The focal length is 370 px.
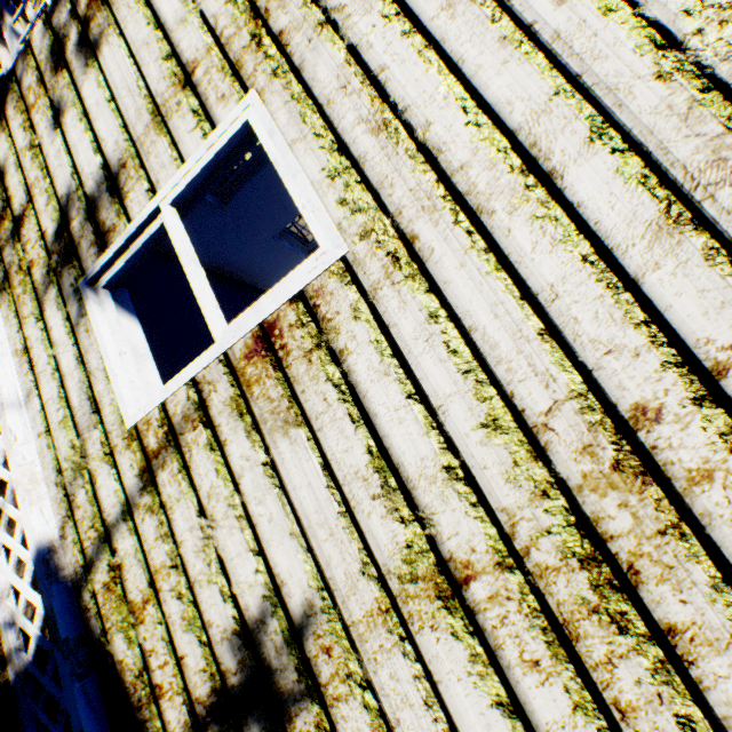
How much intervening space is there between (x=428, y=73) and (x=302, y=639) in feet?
7.78

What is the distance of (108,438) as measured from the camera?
83.9 inches

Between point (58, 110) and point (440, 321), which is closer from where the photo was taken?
point (440, 321)

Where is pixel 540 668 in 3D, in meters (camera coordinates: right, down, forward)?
(0.56, 0.98, 1.19)

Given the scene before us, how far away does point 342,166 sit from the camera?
1.58m

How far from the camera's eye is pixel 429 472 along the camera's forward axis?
1.36 metres

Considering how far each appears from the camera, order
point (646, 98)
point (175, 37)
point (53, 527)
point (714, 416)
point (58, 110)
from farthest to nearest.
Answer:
point (58, 110), point (53, 527), point (175, 37), point (646, 98), point (714, 416)

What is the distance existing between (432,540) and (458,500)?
18 centimetres

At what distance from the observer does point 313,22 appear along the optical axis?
5.54 feet

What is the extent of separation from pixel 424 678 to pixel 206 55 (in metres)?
3.07

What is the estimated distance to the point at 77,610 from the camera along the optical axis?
215cm

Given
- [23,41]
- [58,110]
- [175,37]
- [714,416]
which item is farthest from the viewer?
[23,41]

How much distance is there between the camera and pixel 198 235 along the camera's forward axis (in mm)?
4875

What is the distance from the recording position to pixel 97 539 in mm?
2121

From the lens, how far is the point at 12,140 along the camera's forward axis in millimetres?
2773

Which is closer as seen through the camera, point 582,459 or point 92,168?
point 582,459

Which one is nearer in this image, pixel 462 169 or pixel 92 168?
pixel 462 169

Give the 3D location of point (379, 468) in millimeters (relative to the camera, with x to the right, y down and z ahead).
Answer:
(52, 404, 1445)

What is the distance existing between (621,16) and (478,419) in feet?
4.58

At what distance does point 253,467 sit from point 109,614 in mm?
1345

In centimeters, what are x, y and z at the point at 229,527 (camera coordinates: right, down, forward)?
(-65, 77, 173)

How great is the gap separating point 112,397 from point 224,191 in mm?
3499

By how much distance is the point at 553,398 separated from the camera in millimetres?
1211
